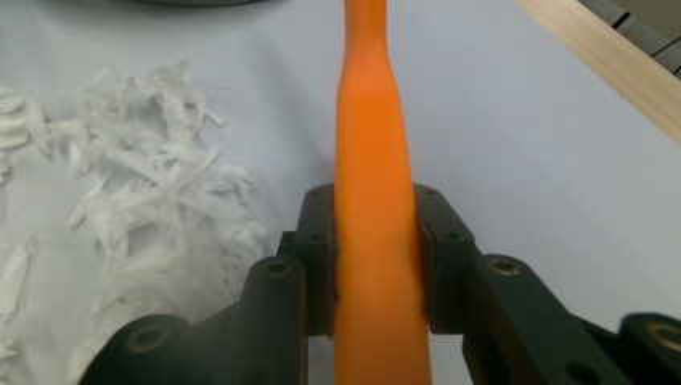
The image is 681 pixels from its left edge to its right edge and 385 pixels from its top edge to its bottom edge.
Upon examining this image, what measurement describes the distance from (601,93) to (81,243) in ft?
1.013

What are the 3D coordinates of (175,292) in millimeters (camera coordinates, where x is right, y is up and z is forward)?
(-66, -41, 141)

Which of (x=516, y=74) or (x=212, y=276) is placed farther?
(x=516, y=74)

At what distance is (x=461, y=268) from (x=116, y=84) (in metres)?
0.201

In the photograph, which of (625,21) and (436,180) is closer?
(436,180)

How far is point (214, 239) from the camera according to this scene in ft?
0.502

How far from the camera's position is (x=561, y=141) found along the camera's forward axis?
20.6 cm

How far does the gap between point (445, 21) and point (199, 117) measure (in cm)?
18.4

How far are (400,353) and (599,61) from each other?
32.0 cm

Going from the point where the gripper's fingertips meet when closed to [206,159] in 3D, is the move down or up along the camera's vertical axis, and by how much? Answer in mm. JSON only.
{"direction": "up", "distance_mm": 22}

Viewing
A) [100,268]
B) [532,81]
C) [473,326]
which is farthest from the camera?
[532,81]

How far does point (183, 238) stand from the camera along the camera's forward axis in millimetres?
152

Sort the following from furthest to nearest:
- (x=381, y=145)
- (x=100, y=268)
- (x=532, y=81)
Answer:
(x=532, y=81) > (x=100, y=268) > (x=381, y=145)

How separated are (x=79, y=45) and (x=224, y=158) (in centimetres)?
11.7

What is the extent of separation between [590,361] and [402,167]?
5.6 cm

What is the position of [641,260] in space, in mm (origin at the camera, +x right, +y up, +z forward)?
(151, -35, 174)

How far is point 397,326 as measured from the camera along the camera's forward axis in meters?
0.075

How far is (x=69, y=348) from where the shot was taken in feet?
0.419

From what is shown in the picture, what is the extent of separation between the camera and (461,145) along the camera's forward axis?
19.6 centimetres

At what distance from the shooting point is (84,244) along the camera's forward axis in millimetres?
146

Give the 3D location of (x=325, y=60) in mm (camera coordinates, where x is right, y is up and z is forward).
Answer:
(-9, 82, 216)

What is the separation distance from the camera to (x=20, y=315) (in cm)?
13.1

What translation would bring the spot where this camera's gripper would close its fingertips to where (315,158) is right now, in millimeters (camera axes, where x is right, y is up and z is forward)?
(-21, 24, 68)

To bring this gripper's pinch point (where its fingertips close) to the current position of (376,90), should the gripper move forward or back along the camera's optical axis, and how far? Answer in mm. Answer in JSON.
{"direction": "back", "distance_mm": 17}

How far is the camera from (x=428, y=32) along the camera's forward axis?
241 millimetres

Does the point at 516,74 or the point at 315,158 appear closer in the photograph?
the point at 315,158

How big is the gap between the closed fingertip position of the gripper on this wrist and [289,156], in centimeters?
7.9
